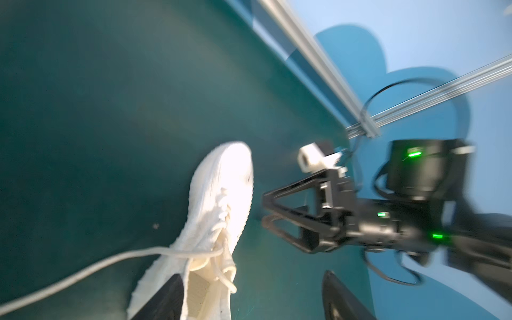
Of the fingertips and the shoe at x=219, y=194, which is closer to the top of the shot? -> the shoe at x=219, y=194
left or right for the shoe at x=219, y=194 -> left
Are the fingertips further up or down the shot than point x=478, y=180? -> down
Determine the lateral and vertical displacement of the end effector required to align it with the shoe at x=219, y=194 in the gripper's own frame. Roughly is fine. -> 4 cm left, then 3 cm down
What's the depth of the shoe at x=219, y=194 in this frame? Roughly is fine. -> 21 cm
